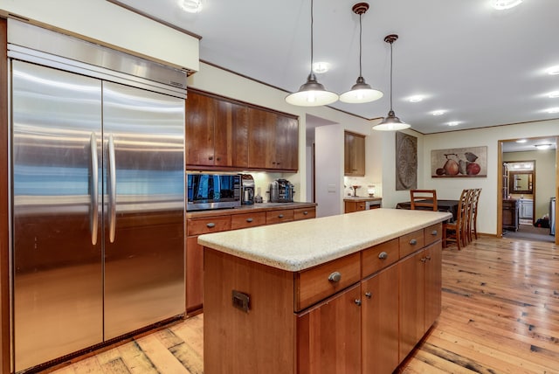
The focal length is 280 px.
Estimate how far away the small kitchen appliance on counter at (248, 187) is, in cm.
335.0
